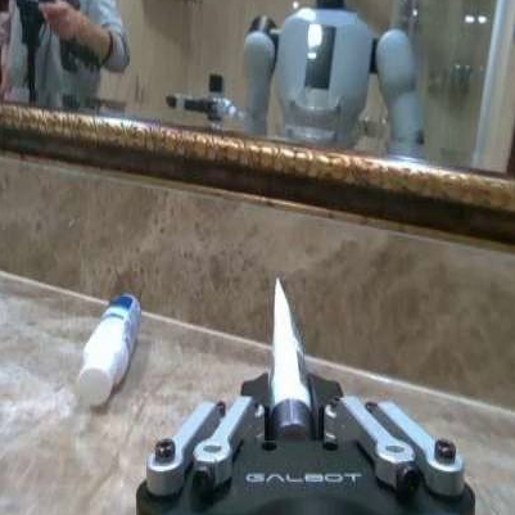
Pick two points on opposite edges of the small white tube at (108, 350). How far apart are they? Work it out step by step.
True span: about 3.7 cm
Opposite edges: (87, 343), (129, 357)
Span in pixels = sqrt((129 - 87)^2 + (357 - 343)^2) = 44 px
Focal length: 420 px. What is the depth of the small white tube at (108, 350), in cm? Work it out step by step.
Distance = focal length * true span / span in pixels = 420 * 3.7 / 44 = 35.3 cm
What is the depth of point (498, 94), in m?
1.58
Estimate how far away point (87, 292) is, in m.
0.55
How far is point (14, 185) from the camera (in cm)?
56.5
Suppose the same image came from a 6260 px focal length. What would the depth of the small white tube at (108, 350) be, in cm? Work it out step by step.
Distance = focal length * true span / span in pixels = 6260 * 3.7 / 44 = 526.4 cm
